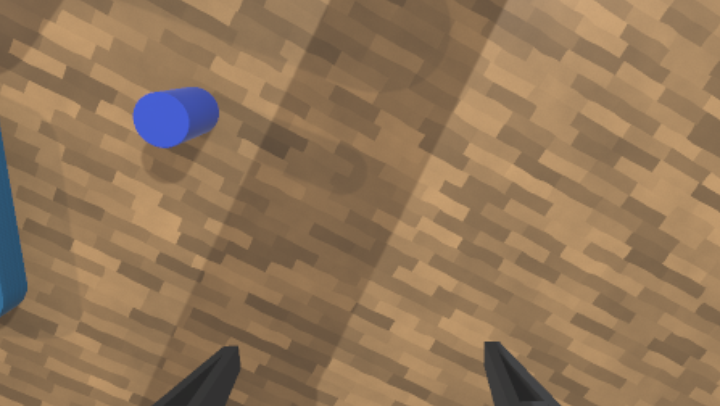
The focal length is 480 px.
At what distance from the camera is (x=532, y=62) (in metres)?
0.321

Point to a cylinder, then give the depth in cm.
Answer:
(174, 116), 29.2 cm

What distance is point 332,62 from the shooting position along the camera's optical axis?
0.329 meters

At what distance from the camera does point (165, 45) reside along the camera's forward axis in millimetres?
333

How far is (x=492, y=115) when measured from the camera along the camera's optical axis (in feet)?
1.092

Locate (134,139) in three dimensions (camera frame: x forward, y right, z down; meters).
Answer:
(0.352, -0.158, -0.045)

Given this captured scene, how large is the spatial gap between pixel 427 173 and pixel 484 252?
0.076 m

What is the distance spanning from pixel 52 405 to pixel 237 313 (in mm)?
182

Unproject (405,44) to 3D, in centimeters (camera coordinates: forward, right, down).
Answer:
(32.3, 3.1, -10.7)

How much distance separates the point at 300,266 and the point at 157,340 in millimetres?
134

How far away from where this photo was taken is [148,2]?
0.325 m

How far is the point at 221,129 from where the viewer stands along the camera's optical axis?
0.347 metres

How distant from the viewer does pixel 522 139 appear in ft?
1.103

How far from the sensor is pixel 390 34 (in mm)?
322
